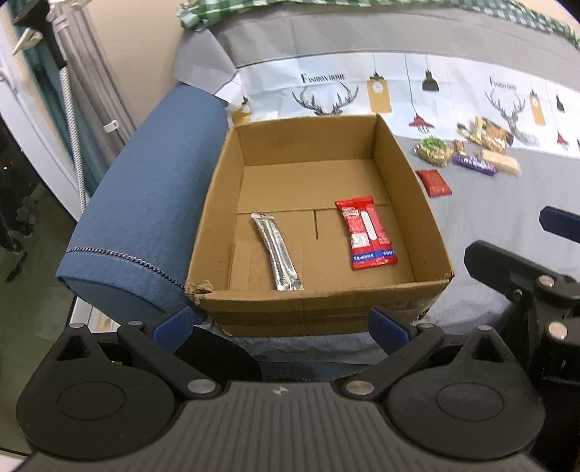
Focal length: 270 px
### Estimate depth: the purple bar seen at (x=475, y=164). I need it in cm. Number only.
48

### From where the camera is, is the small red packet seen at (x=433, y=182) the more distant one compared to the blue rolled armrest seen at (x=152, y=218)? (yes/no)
Yes.

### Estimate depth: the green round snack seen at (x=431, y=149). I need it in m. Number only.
0.51

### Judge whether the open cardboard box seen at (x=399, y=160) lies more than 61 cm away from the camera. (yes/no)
No.

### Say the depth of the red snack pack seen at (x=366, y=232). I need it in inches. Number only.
15

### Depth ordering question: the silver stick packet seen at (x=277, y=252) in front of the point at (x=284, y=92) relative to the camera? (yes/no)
Yes.

